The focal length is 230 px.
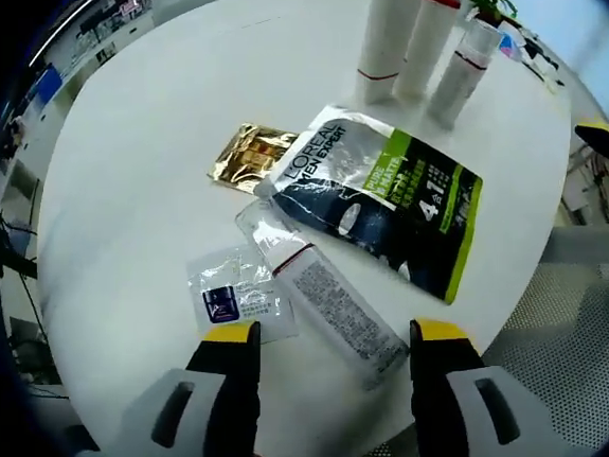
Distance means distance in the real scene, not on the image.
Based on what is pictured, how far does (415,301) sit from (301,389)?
9.3 cm

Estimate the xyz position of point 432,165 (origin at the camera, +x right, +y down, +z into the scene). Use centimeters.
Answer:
(10.4, -5.2, 15.7)

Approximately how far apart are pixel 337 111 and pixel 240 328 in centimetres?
18.3

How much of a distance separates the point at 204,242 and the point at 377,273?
11.9 cm

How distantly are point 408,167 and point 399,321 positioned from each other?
0.114 metres

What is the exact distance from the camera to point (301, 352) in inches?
4.78

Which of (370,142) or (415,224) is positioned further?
(370,142)

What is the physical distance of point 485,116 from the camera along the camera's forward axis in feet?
0.623

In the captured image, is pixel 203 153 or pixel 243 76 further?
pixel 243 76

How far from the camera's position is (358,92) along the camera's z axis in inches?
7.20

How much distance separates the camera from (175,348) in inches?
4.80

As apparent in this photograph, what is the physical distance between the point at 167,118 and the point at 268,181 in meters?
0.163

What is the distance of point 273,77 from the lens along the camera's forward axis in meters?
0.206

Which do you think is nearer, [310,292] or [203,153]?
[310,292]

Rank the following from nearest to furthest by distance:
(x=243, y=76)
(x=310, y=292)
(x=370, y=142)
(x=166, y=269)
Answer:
(x=310, y=292), (x=166, y=269), (x=370, y=142), (x=243, y=76)

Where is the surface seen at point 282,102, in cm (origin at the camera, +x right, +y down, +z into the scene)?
(-2.4, -12.0, 19.0)

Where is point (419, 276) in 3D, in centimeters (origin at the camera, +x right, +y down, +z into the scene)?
(7.5, 3.2, 13.1)

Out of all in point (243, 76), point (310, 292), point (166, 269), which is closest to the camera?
point (310, 292)

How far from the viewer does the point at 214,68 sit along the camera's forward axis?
0.225 metres

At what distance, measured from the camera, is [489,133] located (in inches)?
7.04

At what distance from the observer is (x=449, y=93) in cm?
14.0

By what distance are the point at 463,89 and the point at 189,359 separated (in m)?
0.298

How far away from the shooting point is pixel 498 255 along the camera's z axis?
13.3cm
